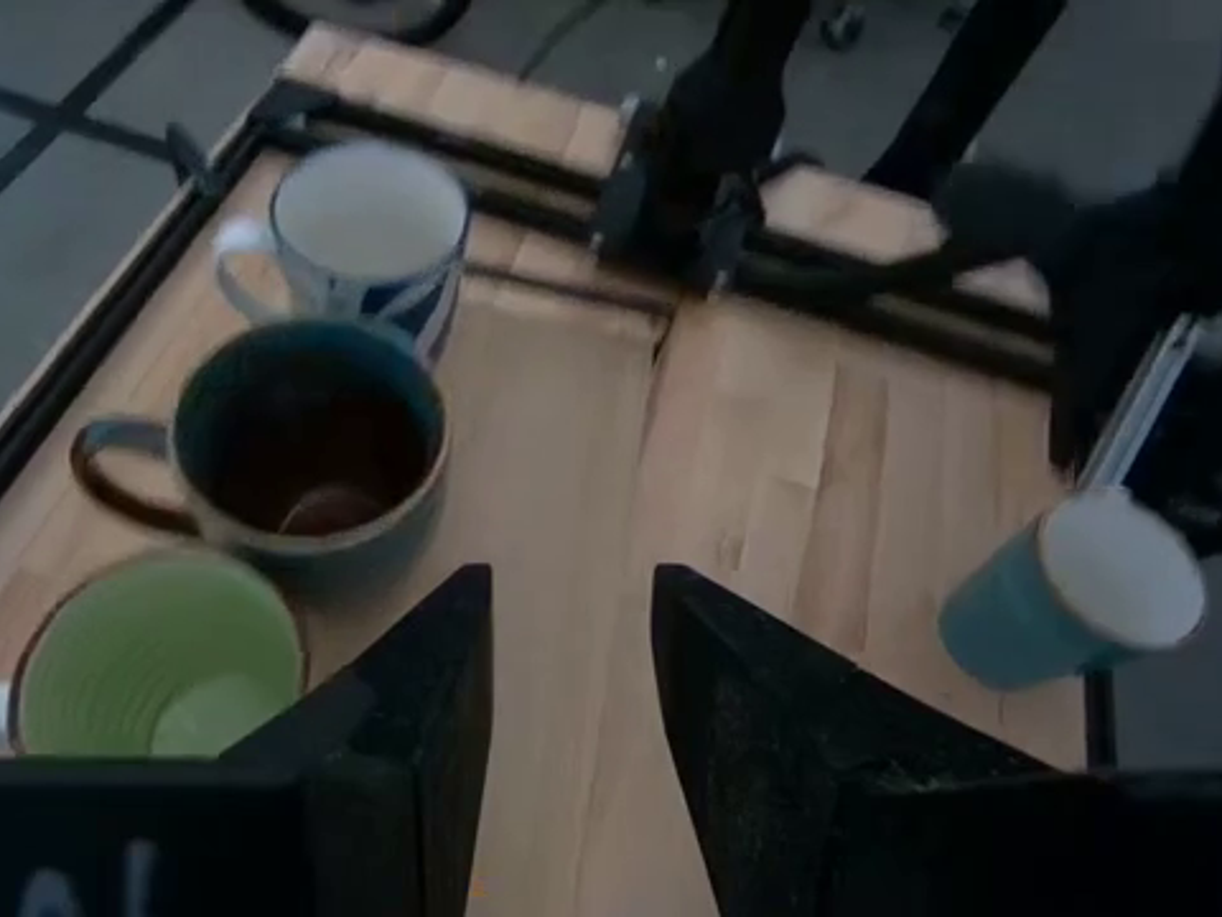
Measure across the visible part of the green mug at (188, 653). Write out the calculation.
Actual span ≈ 8.3 cm
Edges: (24, 653), (304, 653)
Apparent span = 304 - 24 = 280 px
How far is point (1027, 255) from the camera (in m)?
0.263
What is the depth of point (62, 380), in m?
0.575
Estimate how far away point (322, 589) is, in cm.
30.6
